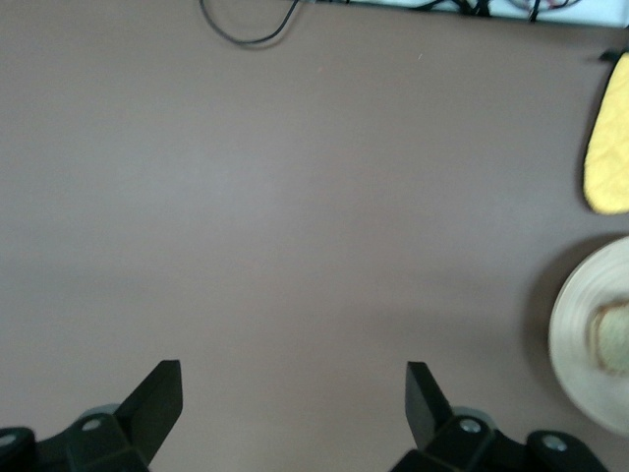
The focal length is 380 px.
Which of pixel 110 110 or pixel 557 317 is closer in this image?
pixel 557 317

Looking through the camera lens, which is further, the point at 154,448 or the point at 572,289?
the point at 572,289

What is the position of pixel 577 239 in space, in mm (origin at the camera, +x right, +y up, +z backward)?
(399, 1, -580)

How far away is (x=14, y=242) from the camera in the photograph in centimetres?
62.8

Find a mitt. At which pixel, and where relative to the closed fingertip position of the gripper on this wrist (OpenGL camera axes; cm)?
(609,147), offset (44.2, 19.8, -39.3)

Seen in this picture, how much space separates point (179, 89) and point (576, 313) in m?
0.700

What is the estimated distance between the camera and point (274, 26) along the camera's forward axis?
23.43 inches

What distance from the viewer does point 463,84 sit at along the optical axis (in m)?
0.582

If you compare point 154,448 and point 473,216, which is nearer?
point 154,448

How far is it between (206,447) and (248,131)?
51.8 cm

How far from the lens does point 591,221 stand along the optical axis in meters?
0.578

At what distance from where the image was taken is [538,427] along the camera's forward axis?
23.23 inches

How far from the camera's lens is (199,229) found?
0.610 m

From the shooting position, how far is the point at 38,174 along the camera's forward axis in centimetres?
62.3

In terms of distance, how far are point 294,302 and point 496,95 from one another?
44.7cm

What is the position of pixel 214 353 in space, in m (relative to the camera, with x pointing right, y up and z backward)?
(-0.166, -0.183, -0.614)

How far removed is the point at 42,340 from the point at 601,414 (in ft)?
2.940

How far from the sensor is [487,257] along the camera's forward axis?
0.588 meters
